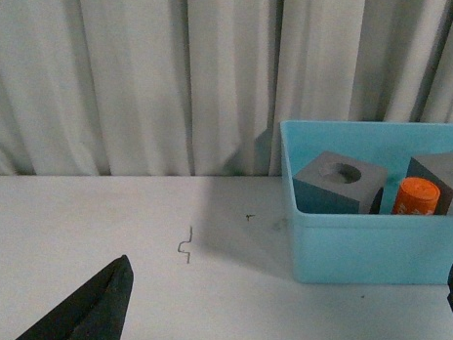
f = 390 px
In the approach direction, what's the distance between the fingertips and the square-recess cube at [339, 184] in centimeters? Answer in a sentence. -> Looking down the gripper's axis, the fingertips are behind the square-recess cube at [339, 184] by 31.7 cm.
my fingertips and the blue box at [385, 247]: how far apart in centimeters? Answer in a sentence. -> The blue box lies roughly 33.4 cm from the fingertips.
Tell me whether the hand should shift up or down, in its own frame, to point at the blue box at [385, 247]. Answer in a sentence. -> For pointing at the blue box at [385, 247], the required vertical shift in the tool frame is down.
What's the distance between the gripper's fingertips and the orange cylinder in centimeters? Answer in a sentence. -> Right now, the orange cylinder is 39.4 cm from the gripper tips.
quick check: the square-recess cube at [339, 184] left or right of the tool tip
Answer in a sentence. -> In this image, the square-recess cube at [339, 184] sits on the gripper's right.
